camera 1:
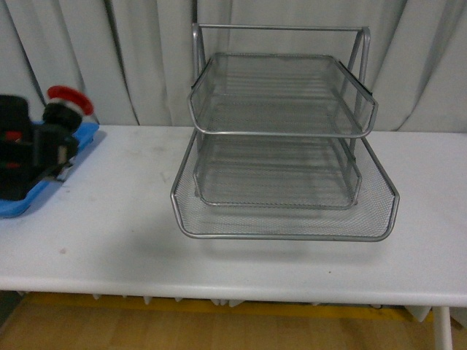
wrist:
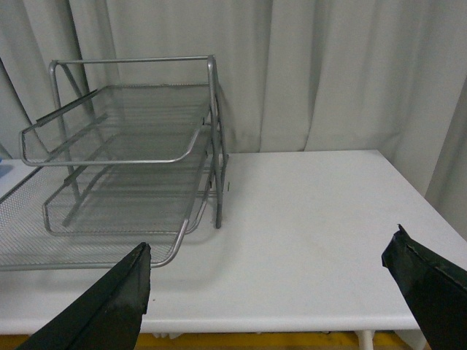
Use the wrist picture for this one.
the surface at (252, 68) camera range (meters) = 0.645
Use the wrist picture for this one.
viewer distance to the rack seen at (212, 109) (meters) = 0.493
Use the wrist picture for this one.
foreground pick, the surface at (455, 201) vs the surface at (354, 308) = surface at (354, 308)
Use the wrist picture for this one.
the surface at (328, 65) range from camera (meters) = 0.627
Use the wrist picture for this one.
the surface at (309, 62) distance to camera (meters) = 0.635
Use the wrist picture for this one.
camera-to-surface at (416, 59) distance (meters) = 0.630
